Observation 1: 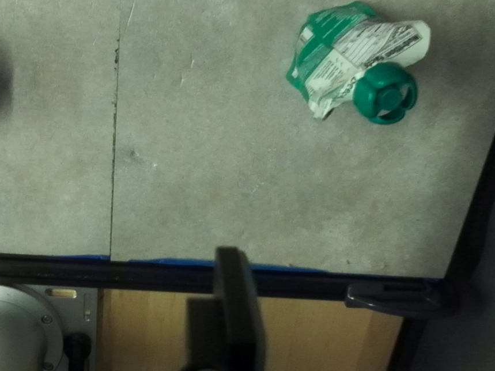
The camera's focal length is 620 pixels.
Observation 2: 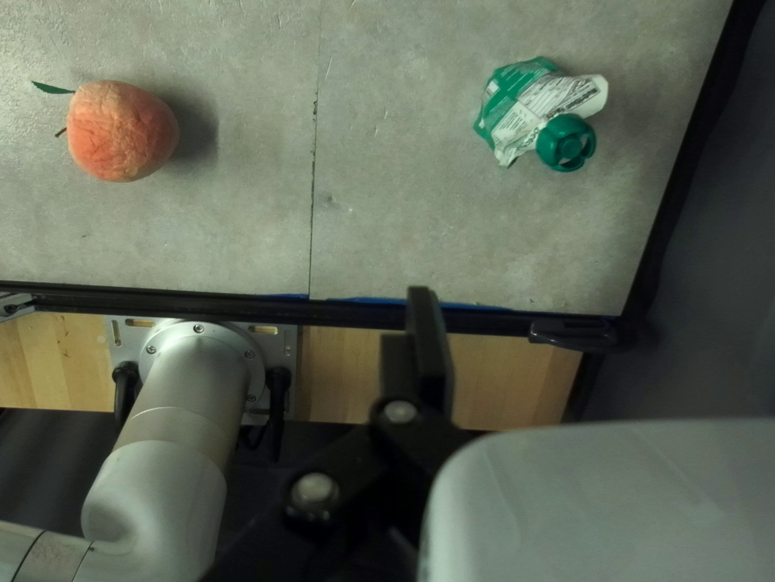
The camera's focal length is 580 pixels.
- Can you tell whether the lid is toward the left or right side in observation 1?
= right
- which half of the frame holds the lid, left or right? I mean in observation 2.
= right
